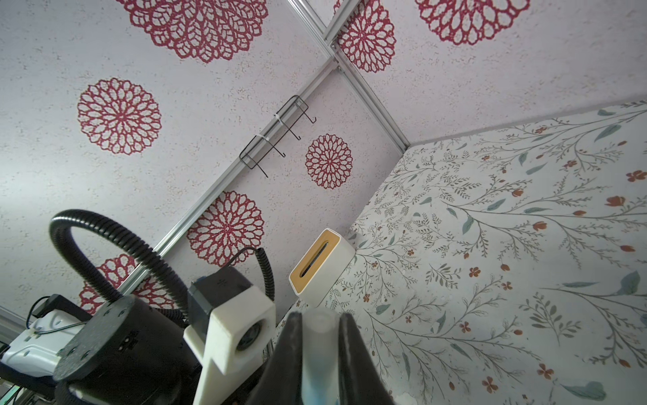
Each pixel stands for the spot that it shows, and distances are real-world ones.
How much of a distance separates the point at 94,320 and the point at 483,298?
0.43 meters

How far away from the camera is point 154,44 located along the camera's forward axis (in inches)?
22.44

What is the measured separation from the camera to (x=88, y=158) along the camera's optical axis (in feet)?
1.77

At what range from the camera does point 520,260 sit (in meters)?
0.31

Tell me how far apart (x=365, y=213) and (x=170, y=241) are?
0.55 metres

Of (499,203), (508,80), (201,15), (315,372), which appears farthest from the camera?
(201,15)

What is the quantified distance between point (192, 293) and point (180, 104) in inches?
24.39

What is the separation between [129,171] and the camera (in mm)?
568

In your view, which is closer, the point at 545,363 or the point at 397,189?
the point at 545,363

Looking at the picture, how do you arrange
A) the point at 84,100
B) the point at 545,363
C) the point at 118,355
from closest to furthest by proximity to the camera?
the point at 118,355 < the point at 545,363 < the point at 84,100

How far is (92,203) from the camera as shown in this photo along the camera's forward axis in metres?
0.55

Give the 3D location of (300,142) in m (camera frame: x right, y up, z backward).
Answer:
(-0.067, 0.161, -0.718)

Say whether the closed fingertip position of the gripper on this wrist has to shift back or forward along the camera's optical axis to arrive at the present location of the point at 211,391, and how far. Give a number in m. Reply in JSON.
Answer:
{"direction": "forward", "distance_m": 0.043}

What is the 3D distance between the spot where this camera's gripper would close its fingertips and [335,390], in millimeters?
23

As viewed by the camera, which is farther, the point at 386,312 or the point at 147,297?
the point at 147,297

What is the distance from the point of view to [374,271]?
503 millimetres

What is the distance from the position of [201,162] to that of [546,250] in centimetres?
72.3

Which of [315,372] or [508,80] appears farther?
[508,80]

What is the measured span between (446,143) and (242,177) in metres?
0.58

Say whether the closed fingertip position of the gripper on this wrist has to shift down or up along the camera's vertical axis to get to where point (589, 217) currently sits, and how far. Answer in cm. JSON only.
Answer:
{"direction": "up", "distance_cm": 2.6}

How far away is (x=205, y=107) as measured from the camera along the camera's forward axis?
2.029ft

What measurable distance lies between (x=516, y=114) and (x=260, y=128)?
2.091ft

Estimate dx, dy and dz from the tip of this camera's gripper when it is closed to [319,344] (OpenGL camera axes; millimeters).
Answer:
(0, -2, 9)

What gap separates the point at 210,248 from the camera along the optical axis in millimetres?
645

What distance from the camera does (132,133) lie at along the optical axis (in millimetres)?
566

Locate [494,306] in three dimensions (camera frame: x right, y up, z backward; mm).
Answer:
(228, -135, -297)

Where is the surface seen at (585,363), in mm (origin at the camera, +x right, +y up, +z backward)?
(251, -149, -215)
